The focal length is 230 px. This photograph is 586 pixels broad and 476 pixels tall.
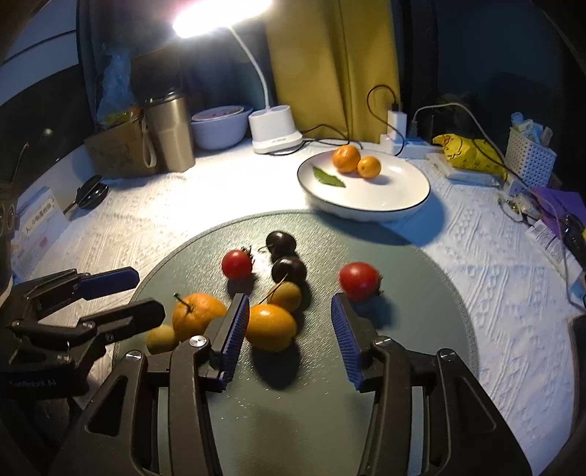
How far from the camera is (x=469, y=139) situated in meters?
0.279

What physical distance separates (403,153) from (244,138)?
1.180 ft

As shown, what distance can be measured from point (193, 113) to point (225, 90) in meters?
0.098

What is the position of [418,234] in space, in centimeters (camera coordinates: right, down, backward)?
(14.3, -0.5, -22.3)

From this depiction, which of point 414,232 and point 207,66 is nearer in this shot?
point 414,232

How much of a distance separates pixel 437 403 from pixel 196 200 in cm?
34.3

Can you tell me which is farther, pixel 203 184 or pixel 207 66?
pixel 207 66

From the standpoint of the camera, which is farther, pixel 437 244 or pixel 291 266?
pixel 437 244

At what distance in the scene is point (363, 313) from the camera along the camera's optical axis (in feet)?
0.533

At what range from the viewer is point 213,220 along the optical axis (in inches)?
10.71

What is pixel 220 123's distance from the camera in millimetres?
389

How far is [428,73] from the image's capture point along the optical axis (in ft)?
1.059

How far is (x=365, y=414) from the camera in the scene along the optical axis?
0.105 m

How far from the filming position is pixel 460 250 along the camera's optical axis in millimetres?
198

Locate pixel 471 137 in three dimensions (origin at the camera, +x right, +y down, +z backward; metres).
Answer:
(0.368, -0.208, -0.313)

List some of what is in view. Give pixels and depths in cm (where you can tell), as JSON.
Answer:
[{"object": "steel tumbler", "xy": [170, 133], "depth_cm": 33.3}, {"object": "white basket", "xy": [530, 154]}, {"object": "bowl", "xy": [219, 126], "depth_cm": 39.5}, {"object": "yellow packet", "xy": [465, 154], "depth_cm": 27.2}, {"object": "round grey-green mat", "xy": [421, 293], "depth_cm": 16.7}, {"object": "white plate", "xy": [396, 190], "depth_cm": 27.9}]

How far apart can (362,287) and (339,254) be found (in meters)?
0.059

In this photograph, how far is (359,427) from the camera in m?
0.099
